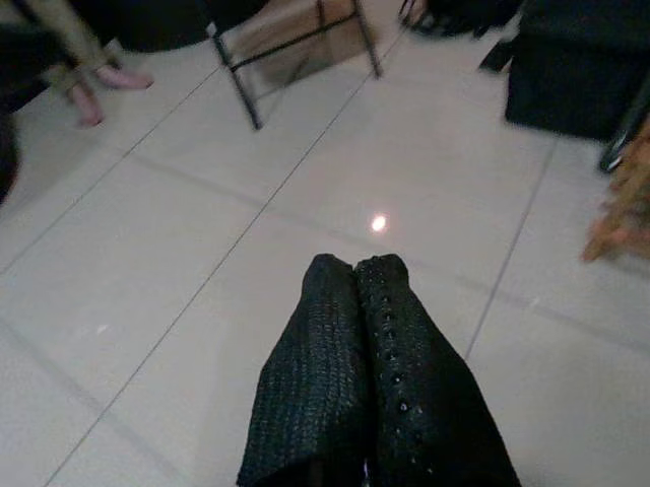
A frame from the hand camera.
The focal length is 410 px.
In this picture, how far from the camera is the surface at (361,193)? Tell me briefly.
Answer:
Somewhere near 92.7 cm.
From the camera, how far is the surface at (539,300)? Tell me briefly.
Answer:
Roughly 72.8 cm from the viewpoint.
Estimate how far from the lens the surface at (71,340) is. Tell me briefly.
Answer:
87.1 cm from the camera.
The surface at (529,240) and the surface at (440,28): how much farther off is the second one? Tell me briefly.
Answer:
I'd say 38.7 cm.
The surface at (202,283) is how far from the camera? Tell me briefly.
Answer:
Looks like 88.6 cm.
